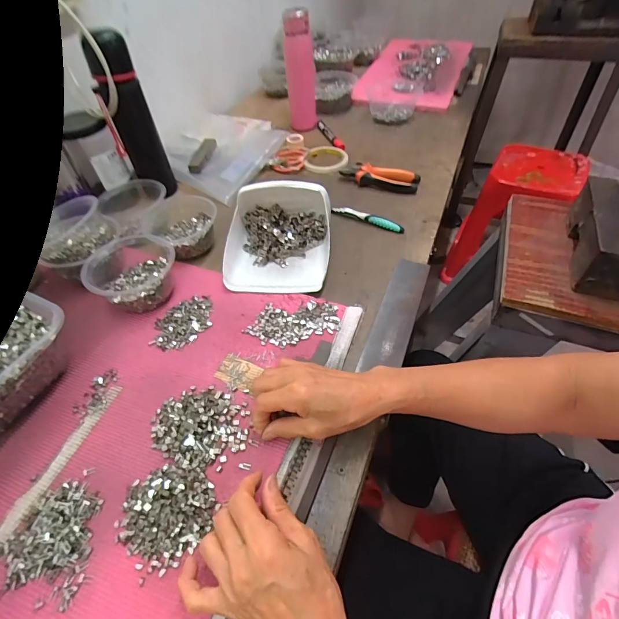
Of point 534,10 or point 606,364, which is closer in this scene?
point 606,364

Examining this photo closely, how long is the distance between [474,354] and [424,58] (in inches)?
40.40

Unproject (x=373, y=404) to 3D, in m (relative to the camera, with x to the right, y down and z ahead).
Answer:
(0.059, 0.088, 0.333)

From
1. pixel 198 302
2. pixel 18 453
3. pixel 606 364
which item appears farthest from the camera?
pixel 198 302

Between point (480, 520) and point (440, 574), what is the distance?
26.1cm

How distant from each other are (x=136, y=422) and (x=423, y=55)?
4.369 ft

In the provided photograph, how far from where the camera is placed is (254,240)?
57.1 cm

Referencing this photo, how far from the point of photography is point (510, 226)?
643mm

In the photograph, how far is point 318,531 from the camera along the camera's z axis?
1.075 ft

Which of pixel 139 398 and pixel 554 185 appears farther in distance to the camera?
pixel 554 185

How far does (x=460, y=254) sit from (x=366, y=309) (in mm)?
1107

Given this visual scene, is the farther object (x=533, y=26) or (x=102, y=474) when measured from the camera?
(x=533, y=26)

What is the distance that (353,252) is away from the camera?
0.557 m

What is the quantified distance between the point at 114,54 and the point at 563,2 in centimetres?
152.0

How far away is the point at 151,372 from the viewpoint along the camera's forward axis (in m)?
0.433

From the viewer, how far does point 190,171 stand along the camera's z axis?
72.4cm

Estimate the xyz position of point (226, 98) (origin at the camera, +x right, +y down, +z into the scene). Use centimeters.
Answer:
(-23.3, -59.4, 101.0)

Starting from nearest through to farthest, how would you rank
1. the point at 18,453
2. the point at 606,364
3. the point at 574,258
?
the point at 606,364 → the point at 18,453 → the point at 574,258

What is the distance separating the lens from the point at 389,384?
341 millimetres

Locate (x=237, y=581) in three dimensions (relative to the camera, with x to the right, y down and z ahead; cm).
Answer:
(-5.0, 18.9, 25.0)

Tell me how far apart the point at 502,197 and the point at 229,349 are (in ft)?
3.801

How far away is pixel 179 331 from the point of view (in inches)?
18.27

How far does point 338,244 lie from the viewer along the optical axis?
1.872 ft
